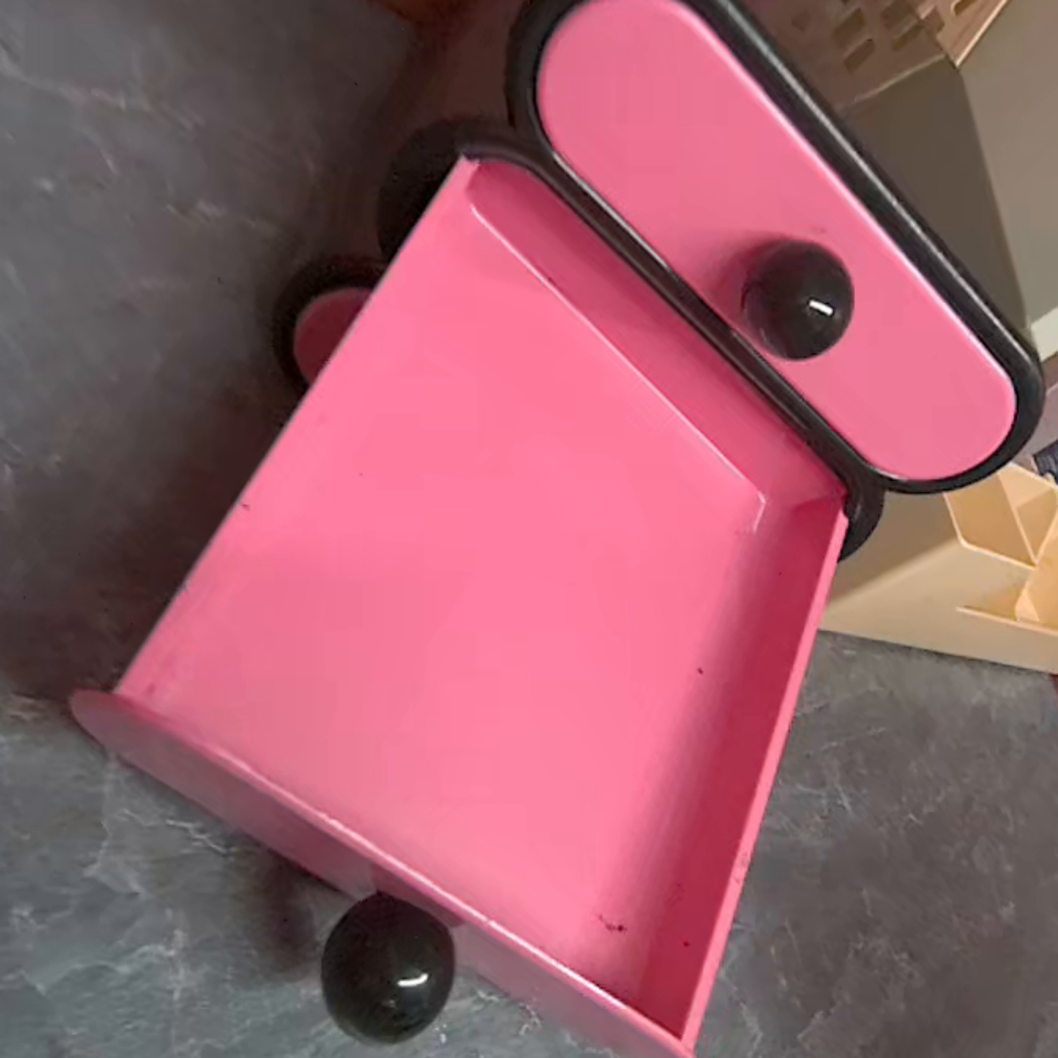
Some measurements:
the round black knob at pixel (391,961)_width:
3.0cm
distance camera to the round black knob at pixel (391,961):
23.8cm
